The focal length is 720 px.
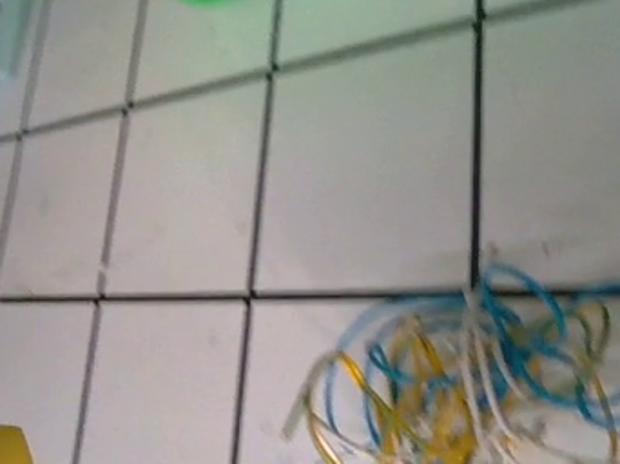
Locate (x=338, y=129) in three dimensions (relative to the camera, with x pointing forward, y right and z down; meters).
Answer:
(0.287, 0.011, -0.041)

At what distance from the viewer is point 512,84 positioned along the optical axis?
243mm

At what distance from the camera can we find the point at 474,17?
0.846 feet

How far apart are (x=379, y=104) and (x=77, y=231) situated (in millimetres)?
190

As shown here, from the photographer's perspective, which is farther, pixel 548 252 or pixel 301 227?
pixel 301 227

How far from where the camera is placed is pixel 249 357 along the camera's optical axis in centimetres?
29.1

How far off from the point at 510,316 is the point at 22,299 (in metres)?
0.282

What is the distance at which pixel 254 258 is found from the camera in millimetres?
300

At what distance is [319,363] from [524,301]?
0.264ft

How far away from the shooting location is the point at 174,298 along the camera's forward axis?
0.326 metres

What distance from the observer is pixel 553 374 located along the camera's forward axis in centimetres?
21.5

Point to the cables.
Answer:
(477, 415)

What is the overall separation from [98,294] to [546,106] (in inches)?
9.18

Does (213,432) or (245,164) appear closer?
(213,432)

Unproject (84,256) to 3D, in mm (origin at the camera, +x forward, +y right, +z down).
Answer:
(373, -115, 12)

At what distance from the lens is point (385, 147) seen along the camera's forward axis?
0.271 metres

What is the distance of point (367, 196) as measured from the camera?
0.891ft

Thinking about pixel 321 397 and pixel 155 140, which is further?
pixel 155 140
